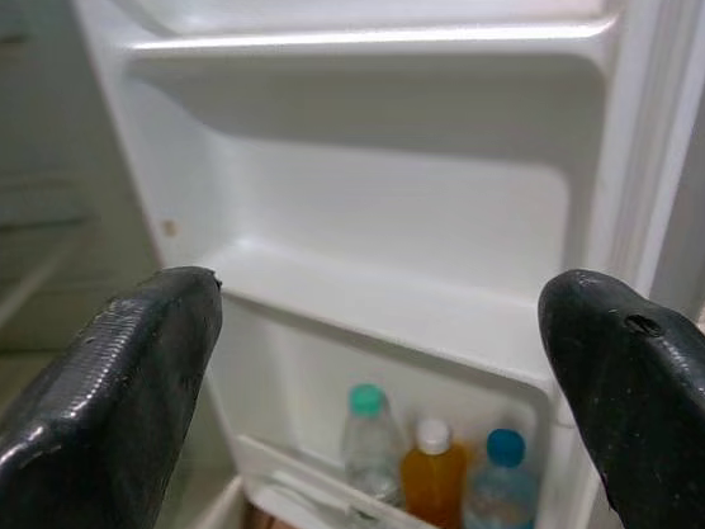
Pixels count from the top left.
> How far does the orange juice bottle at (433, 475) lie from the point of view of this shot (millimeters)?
The depth is 481 millimeters.
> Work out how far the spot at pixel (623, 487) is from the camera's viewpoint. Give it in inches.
About 3.1 inches from the camera.
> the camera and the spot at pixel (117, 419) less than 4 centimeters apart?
No
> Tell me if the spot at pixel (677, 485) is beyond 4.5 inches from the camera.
No
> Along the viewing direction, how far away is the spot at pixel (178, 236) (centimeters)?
Looks like 51.6 centimeters.
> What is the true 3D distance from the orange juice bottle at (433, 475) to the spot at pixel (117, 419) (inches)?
Just about 18.4 inches.
